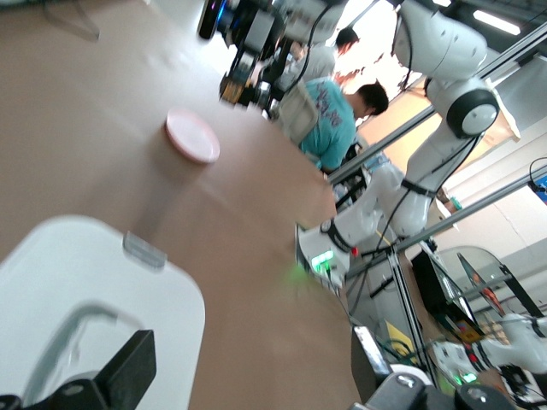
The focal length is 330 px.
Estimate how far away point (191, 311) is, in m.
0.488
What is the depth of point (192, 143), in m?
0.942
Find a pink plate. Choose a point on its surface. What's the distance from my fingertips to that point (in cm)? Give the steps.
Where the fingertips would meet: at (255, 333), depth ≈ 16.4 cm
Pink plate: at (192, 137), depth ≈ 96.2 cm
Ahead = object depth - fingertip depth = 96.2 - 16.4 = 79.8 cm
Right of the fingertips ≈ -23.2 cm
Down from the fingertips ≈ -27.1 cm
Straight-line distance = sqrt(ahead^2 + right^2 + down^2) = sqrt(79.8^2 + (-23.2)^2 + (-27.1)^2) = 87.4 cm
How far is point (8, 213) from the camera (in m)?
0.494
